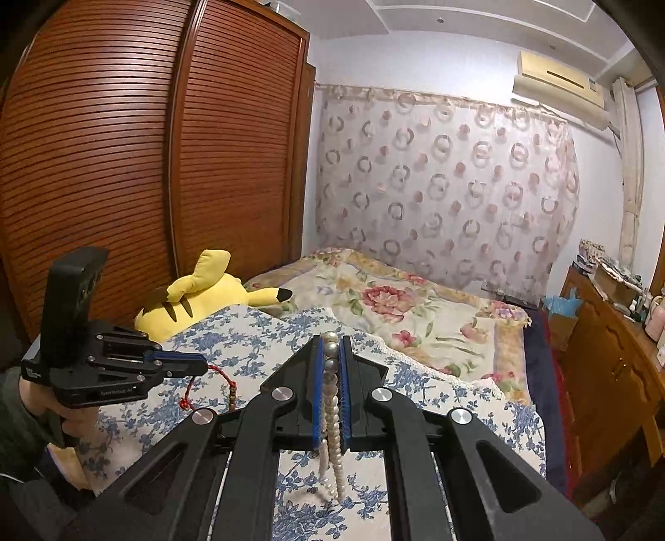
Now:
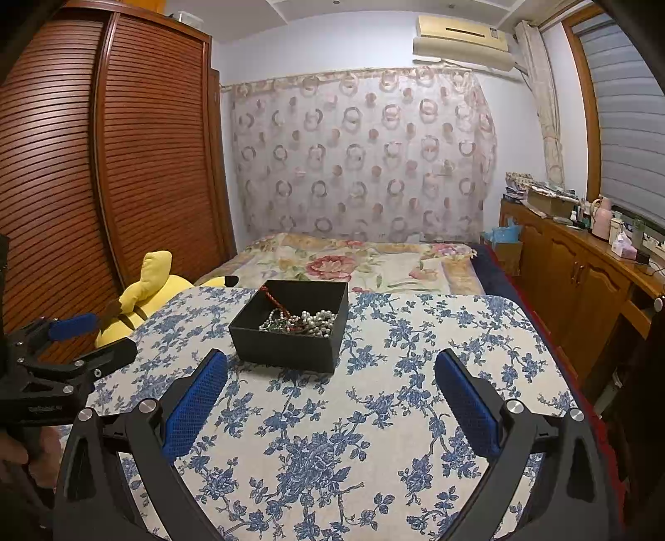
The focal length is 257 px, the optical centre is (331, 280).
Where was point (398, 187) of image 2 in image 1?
[474, 228]
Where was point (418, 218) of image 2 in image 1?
[486, 265]
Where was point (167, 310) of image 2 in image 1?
[210, 324]
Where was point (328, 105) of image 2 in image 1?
[420, 127]
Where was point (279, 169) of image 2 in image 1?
[361, 180]
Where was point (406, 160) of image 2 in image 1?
[488, 202]
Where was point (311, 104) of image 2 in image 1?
[403, 122]
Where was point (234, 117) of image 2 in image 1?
[324, 116]
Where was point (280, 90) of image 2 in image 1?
[375, 100]
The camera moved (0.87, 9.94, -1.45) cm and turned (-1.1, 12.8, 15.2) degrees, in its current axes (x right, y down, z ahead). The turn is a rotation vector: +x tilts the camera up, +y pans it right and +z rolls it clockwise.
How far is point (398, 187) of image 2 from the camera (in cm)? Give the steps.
In image 1: (474, 228)
Lens distortion: too large to triangulate
Depth ~ 198.3 cm
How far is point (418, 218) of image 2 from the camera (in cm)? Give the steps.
In image 1: (486, 265)
Lens distortion: too large to triangulate
Depth ~ 206.2 cm
